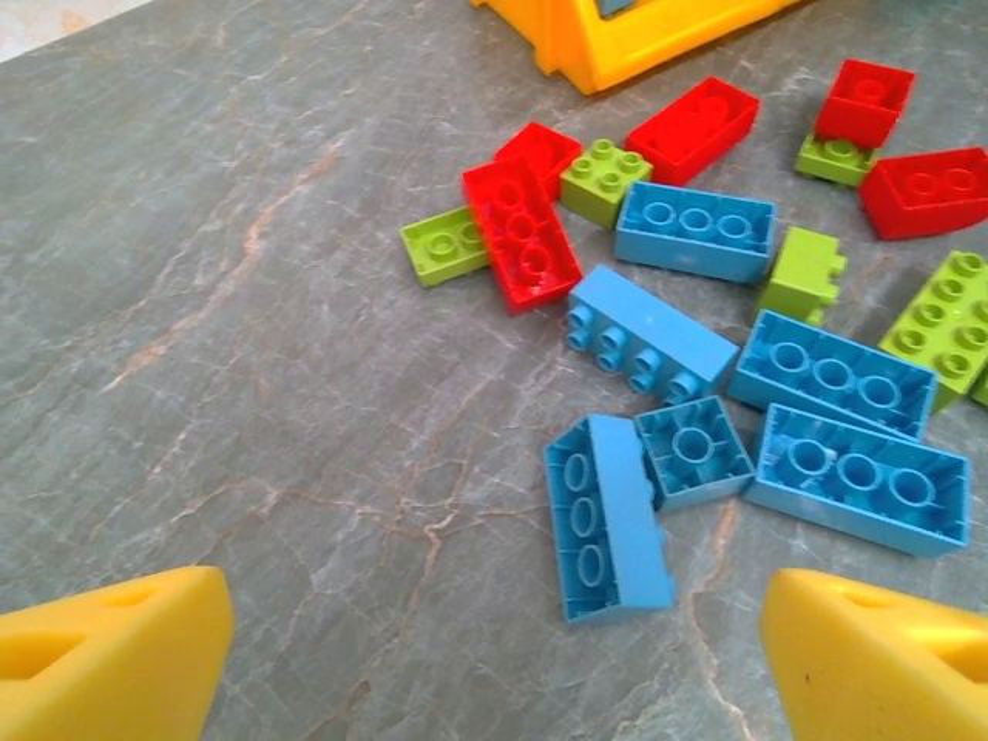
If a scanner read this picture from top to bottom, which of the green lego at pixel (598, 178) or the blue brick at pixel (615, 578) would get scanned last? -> the blue brick
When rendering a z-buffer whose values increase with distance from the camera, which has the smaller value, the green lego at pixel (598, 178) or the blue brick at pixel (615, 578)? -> the blue brick
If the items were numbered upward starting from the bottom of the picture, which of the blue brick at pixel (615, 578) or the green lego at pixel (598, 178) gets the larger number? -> the green lego
